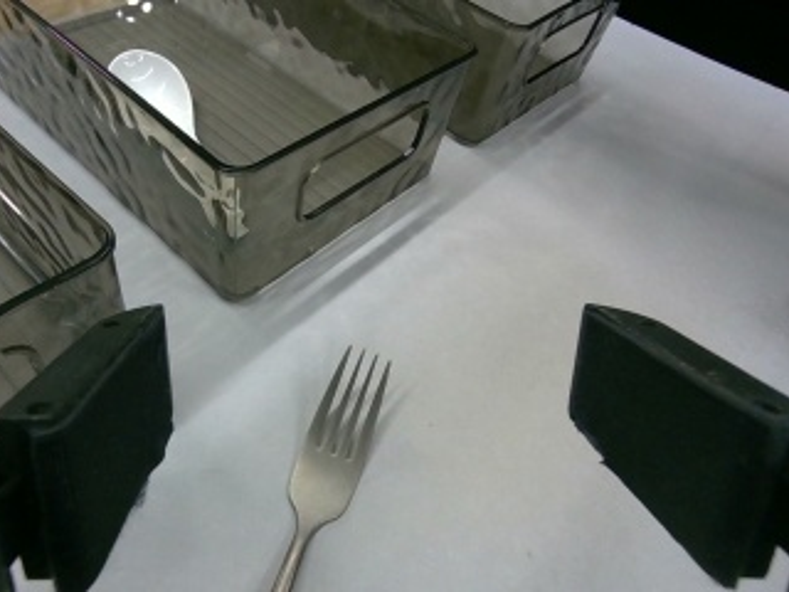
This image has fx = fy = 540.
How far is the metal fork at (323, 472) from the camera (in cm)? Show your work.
True size ~ 2.3 cm
Opposite edges: (297, 461), (356, 486)
Apparent size = sqrt((356 - 297)**2 + (486 - 461)**2) = 64 px
Distance from the camera = focal length * true size / apparent size = 540 * 2.3 / 64 = 19.4 cm
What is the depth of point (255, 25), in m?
0.349
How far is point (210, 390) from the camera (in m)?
0.210
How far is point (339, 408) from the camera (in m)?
0.213
